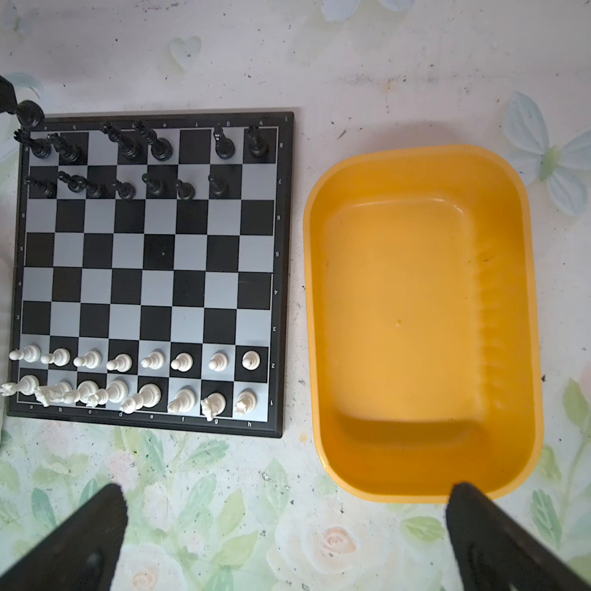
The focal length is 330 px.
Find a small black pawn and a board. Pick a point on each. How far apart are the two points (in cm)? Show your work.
Small black pawn: at (38, 146), depth ≈ 32.6 cm
Board: at (143, 274), depth ≈ 32.2 cm
Gap across the image ≈ 15.8 cm
Depth gap = 32.6 - 32.2 = 0.4 cm
Straight-line distance = sqrt(gap across the image^2 + depth gap^2) = sqrt(15.8^2 + 0.4^2) = 15.8 cm
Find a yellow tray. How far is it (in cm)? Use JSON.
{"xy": [419, 237], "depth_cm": 30.6}
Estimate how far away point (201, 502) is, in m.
0.328
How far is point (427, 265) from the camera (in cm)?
30.5
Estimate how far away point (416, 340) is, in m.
0.305
